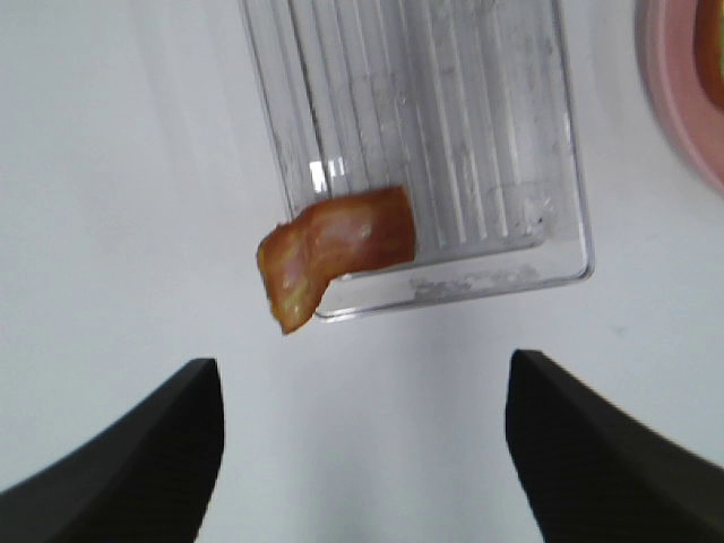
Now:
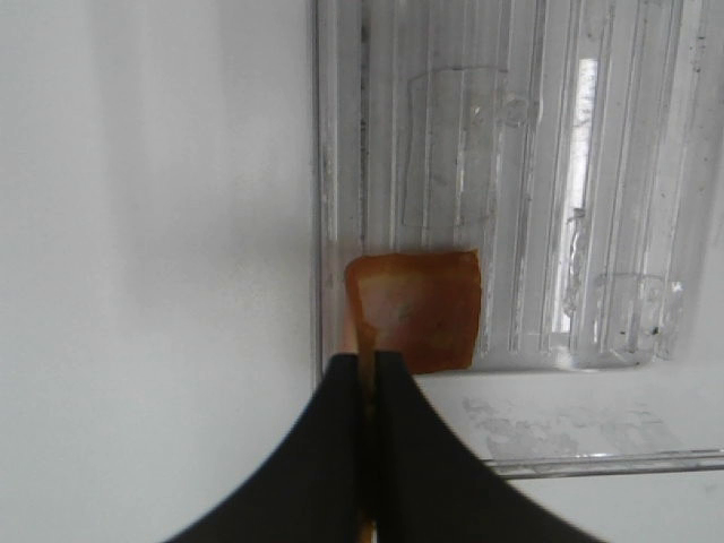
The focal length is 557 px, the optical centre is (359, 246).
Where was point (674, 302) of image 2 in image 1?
[549, 198]
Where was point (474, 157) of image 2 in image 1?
[388, 129]
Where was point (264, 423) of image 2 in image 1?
hidden
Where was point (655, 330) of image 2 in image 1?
[540, 220]
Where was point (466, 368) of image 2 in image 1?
[412, 261]
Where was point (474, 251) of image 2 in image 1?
[400, 186]
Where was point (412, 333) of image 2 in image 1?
[371, 245]
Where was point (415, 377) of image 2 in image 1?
[383, 275]
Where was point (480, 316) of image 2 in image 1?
[414, 228]
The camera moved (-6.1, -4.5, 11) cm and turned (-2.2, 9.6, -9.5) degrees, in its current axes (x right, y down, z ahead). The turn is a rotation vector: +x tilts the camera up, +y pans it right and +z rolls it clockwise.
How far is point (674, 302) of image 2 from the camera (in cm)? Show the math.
Match in image 1: (549, 198)
Lens distortion: small
Without the rotation = (549, 198) rotated by (2.2, -9.6, 9.5) degrees = (457, 202)
Parallax in x = 457 − 674 = -217 px
Pixels from centre = 457 − 359 = 98 px
Depth = (focal length × move right − pixels from centre × move ahead) / parallax = (557 × (-6.1) − 98 × 11) / (-217) = (-3397.7 − 1078) / (-217) = -4475.7 / (-217) = 20.6 cm
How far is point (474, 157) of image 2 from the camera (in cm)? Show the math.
Match in image 1: (388, 129)
Lens distortion: small
Without the rotation = (388, 129) rotated by (2.2, -9.6, 9.5) degrees = (316, 105)
Parallax in x = 316 − 474 = -158 px
Pixels from centre = 316 − 359 = -43 px
Depth = (focal length × move right − pixels from centre × move ahead) / parallax = (557 × (-6.1) − (-43) × 11) / (-158) = (-3397.7 − (-473)) / (-158) = -2924.7 / (-158) = 18.5 cm
